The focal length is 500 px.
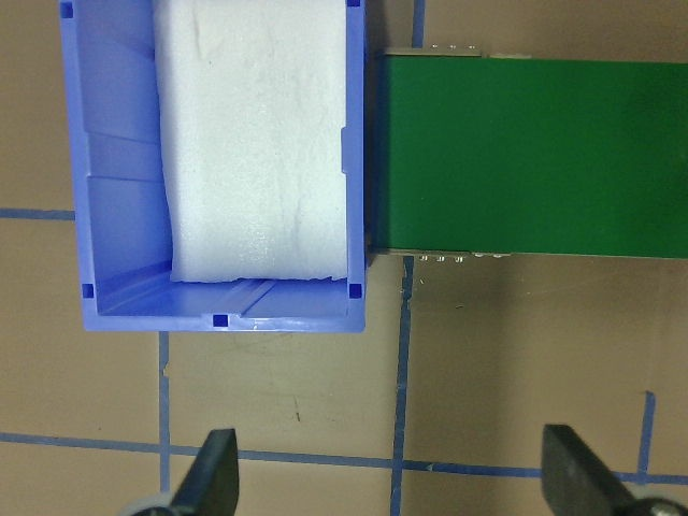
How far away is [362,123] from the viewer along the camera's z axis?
1.071ft

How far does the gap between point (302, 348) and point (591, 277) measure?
28.3 cm

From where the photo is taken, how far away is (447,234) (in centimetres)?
39.8

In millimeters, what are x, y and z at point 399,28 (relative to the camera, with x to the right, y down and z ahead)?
(47, -207, 446)

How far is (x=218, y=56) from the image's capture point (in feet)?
1.415

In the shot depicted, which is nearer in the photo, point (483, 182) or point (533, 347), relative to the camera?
point (483, 182)

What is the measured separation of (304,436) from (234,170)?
27.2 cm

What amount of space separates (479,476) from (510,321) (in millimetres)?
161

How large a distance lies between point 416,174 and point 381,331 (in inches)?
6.54

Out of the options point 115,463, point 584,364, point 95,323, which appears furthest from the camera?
point 115,463

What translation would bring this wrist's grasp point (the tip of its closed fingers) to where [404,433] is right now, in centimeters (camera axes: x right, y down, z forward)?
(4.5, 11.6, 33.8)

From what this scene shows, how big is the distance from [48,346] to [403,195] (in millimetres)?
393

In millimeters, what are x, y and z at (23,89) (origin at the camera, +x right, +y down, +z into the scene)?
(-310, -163, 475)

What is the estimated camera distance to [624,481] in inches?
19.36

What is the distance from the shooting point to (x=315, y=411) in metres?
0.500

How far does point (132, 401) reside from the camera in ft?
1.678

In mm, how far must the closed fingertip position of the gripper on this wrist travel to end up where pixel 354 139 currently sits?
217

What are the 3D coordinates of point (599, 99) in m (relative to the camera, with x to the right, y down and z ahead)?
(0.192, -0.122, 0.379)

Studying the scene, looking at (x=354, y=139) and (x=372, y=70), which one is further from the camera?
(x=372, y=70)

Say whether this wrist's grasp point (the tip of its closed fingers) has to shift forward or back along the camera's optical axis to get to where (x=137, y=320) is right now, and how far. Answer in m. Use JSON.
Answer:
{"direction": "forward", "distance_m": 0.195}

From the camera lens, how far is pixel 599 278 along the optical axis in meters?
0.466

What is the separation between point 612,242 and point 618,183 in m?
0.046

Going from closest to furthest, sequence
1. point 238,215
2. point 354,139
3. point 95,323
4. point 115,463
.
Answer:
point 354,139, point 95,323, point 238,215, point 115,463

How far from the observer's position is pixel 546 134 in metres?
0.385

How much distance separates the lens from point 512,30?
1.448ft

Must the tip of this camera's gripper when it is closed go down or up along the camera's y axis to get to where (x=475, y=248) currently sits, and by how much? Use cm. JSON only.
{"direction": "up", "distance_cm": 6.6}
